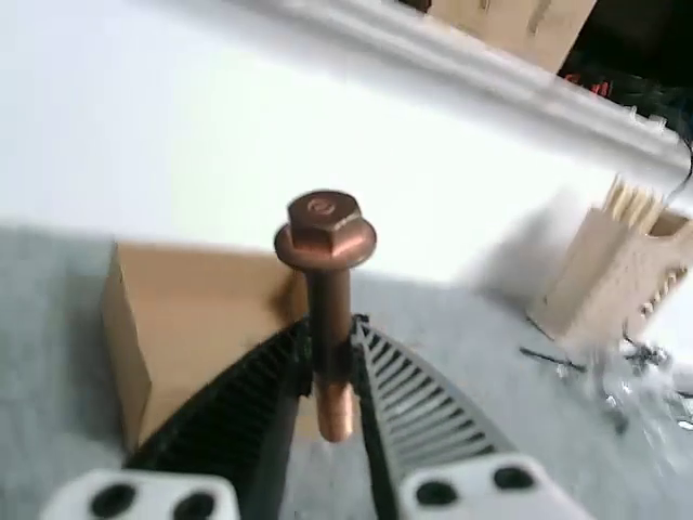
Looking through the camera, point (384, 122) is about 48.6 cm away.
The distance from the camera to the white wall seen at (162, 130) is 41.1 cm.
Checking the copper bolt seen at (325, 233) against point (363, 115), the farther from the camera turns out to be point (363, 115).
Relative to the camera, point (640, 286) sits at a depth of 58.3 cm.
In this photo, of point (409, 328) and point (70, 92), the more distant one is point (409, 328).
